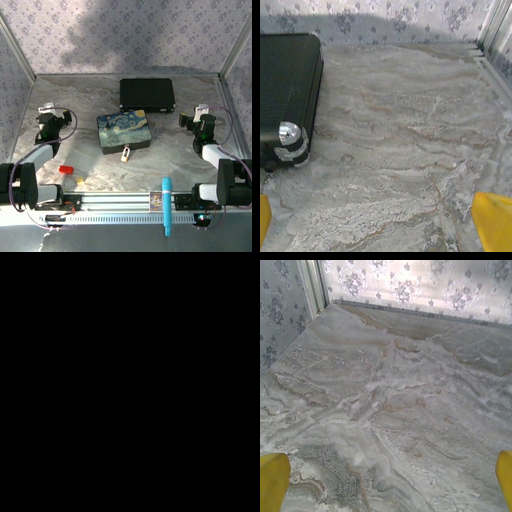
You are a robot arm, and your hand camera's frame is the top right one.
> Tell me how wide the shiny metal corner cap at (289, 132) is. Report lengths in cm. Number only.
2.0
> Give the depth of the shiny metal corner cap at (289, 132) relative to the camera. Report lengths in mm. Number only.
188
